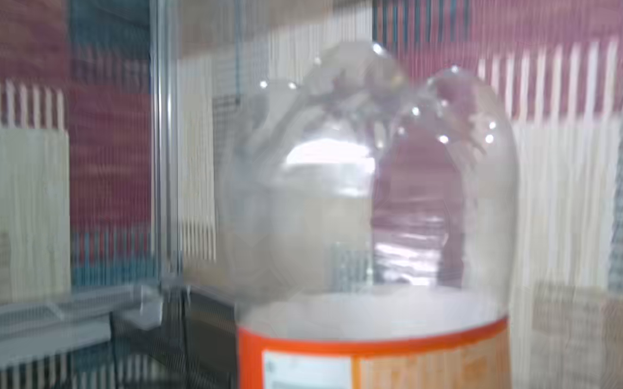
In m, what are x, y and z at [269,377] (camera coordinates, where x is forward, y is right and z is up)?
(0.075, -0.007, -0.034)

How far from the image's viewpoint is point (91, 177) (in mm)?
772

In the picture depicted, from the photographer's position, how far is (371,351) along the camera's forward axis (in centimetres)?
6.7

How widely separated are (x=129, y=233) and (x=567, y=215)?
0.782 metres

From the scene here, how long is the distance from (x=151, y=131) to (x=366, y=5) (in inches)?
21.11

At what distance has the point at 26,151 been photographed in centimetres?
70.7

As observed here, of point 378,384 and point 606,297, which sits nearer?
point 378,384

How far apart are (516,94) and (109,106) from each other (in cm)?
72.3

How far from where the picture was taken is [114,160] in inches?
31.38

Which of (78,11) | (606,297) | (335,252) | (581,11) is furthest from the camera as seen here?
(78,11)

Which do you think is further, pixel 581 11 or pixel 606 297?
pixel 606 297

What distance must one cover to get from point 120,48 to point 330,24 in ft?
1.529

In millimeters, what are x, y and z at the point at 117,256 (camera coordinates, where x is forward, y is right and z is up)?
(804, -361, -115)

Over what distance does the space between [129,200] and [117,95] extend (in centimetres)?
19.0

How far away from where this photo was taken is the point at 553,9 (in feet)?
1.085

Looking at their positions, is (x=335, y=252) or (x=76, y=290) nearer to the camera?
(x=335, y=252)

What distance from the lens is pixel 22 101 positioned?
0.700 metres

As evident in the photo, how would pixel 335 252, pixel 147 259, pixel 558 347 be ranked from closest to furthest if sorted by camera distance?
pixel 335 252
pixel 558 347
pixel 147 259

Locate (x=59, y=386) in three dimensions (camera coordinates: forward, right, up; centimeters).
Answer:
(73.2, -42.3, -31.4)

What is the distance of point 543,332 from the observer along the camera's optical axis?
384 mm

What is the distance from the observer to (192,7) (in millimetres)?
719

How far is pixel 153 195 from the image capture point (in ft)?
2.755

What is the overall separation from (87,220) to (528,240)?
750 millimetres
